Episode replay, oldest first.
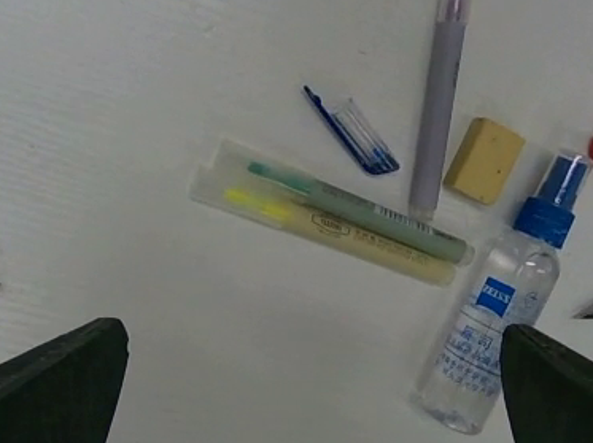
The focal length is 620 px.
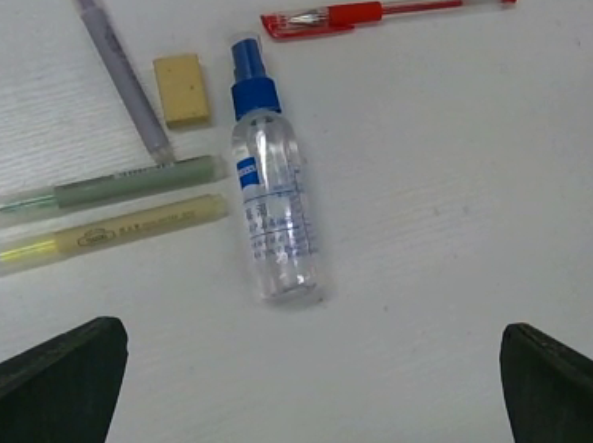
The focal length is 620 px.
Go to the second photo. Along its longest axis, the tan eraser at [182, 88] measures 35 mm.
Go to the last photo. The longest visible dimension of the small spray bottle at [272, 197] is 130 mm.
